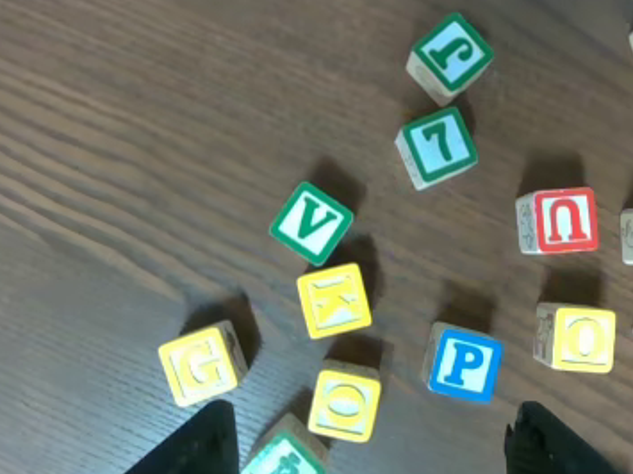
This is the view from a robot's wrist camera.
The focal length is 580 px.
If the camera image is displayed rotated a half-turn, which side, left or right, would the yellow cube at (332,289) be on relative to the green-topped cube at (450,57)?
A) left
B) right
B

Turning the picture a quarter turn clockwise, is the green-topped cube at (450,57) then above or below the yellow-topped end cube at (348,389)?
A) below
B) above
A

